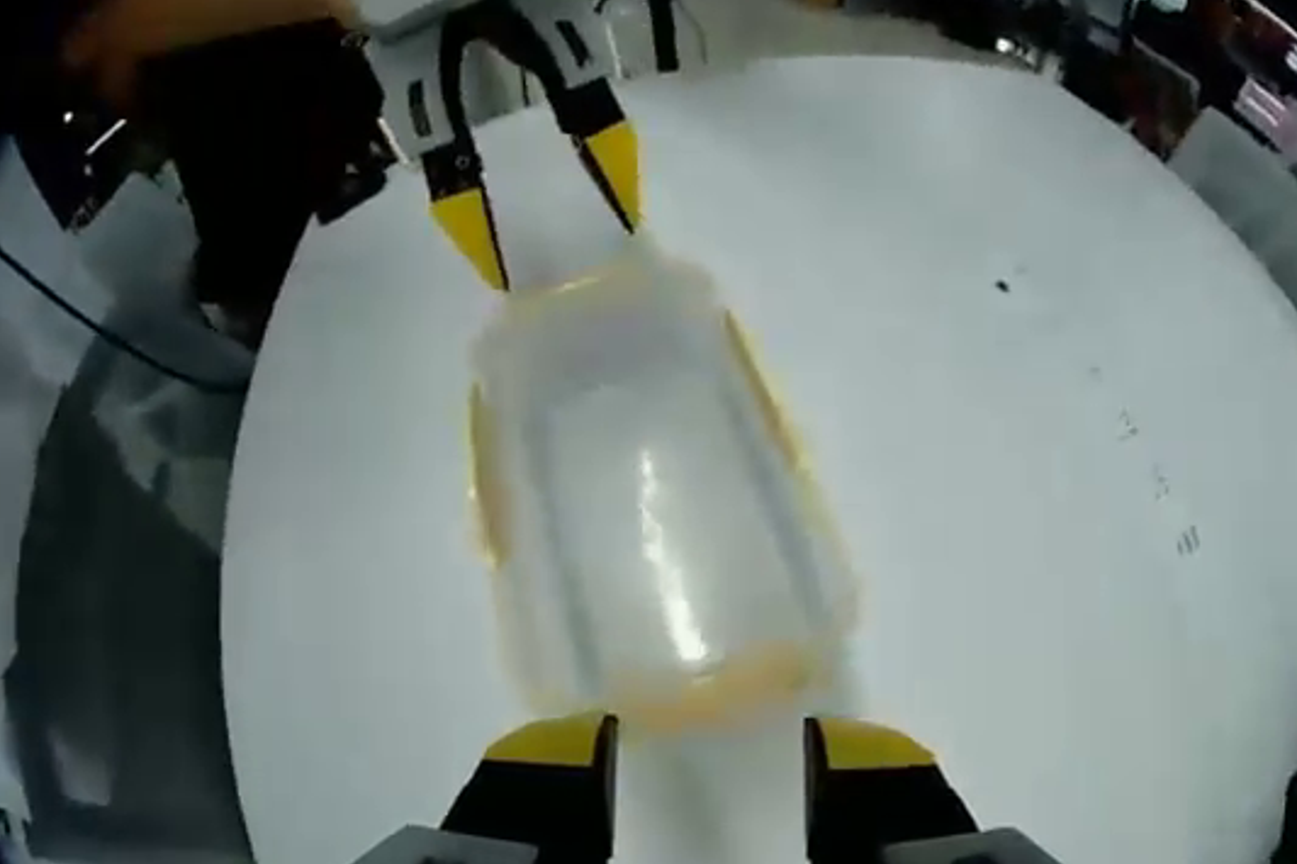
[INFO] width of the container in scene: 160 mm
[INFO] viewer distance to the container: 234 mm
